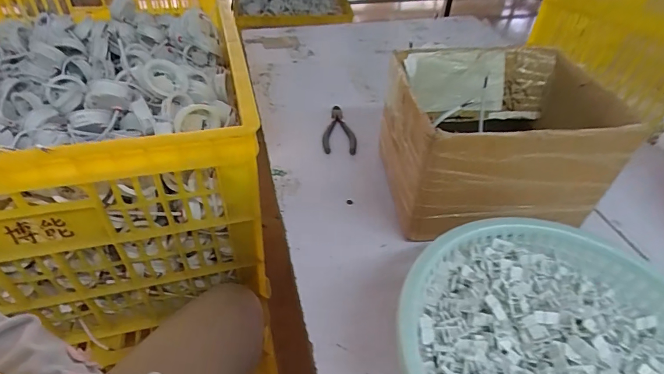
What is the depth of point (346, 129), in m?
0.612
